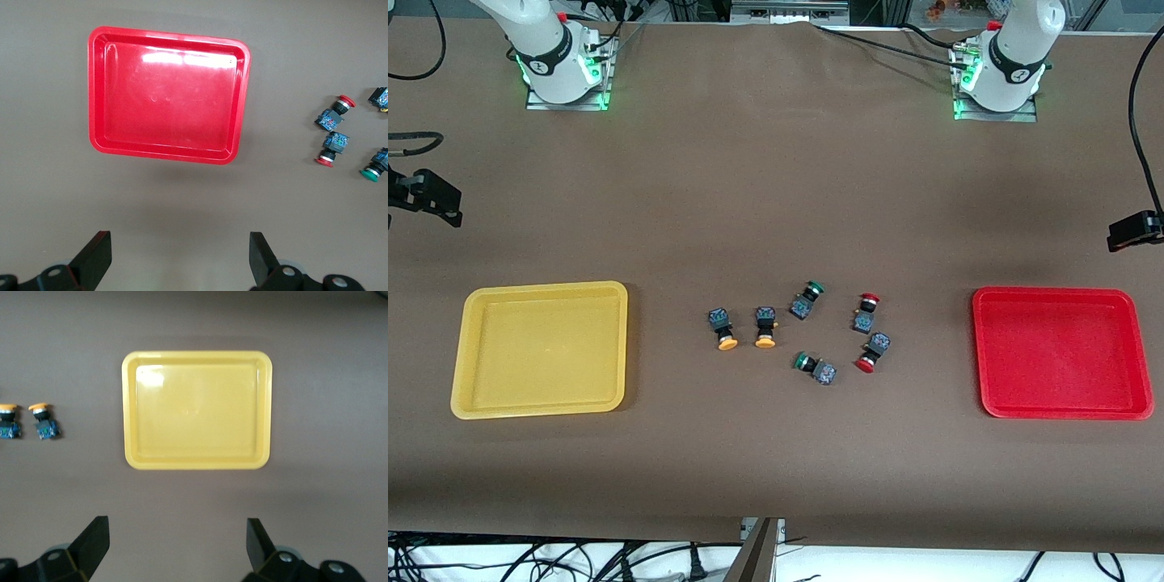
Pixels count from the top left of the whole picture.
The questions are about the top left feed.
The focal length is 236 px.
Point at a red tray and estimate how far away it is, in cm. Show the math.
Pixel: (168, 37)
Edge pixels: (88, 88), (244, 104)
Apparent span = √((244 - 88)² + (104 - 88)²) = 157 px
Actual span ≈ 33.2 cm
Distance from the camera = focal length × actual span / apparent span = 236 × 33.2 / 157 = 49.9 cm
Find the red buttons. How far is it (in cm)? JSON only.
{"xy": [333, 116], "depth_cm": 50.0}
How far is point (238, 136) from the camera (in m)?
0.516
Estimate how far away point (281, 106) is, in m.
0.527
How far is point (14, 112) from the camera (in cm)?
54.1
